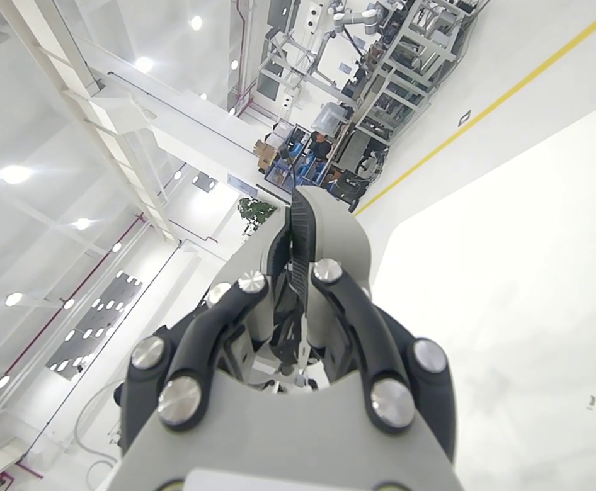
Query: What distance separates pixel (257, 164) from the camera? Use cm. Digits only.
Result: 422
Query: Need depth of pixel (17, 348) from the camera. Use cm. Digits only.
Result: 551
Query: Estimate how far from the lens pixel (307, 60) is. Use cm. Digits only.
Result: 422
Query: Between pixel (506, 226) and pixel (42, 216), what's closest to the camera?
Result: pixel (506, 226)
